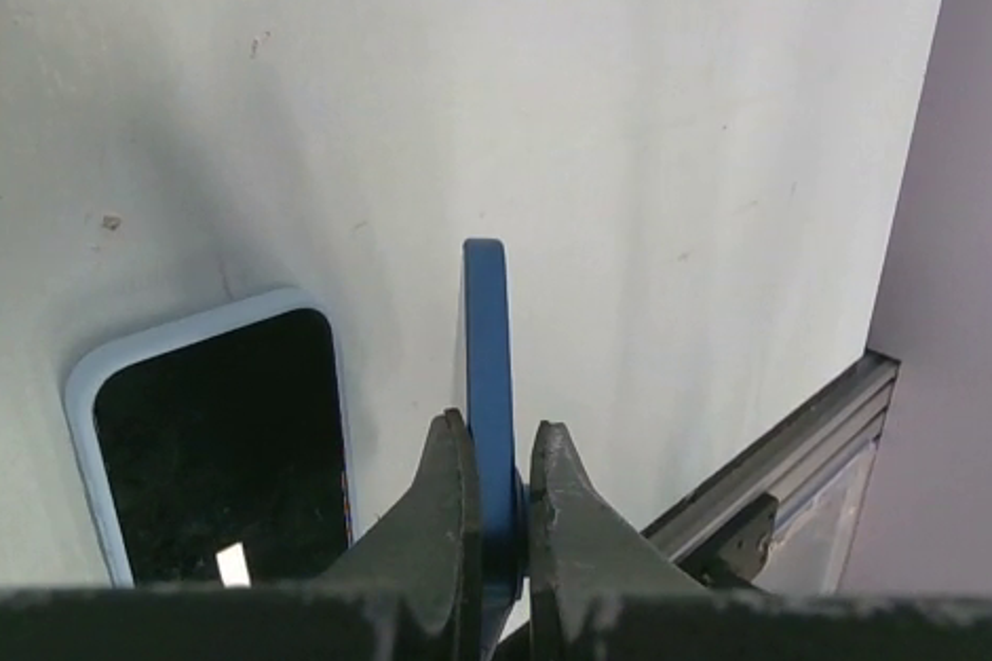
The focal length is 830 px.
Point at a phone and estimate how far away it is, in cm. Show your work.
Position in the image: (205, 419)
Edges: (86, 485), (342, 421)
Size in pixels = sqrt((342 - 86)**2 + (485 - 421)**2) = 264 px
Physical size ~ 7.4 cm
Depth = focal length * physical size / size in pixels = 830 * 7.4 / 264 = 23.3 cm
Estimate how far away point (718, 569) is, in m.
0.527
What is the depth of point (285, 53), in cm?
21.6
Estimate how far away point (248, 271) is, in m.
0.230
